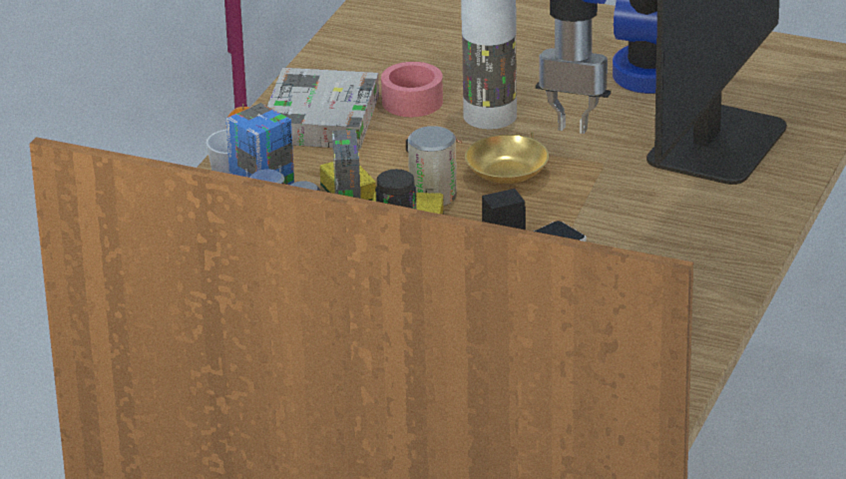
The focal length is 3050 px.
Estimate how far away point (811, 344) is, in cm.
594.2
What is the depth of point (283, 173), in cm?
466.4
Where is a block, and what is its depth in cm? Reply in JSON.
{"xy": [504, 209], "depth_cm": 465.3}
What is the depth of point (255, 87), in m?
6.86
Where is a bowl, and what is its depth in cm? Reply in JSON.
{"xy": [506, 158], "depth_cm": 487.4}
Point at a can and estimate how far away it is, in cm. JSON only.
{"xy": [433, 162], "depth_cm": 471.1}
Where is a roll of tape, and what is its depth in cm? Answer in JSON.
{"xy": [412, 89], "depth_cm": 498.6}
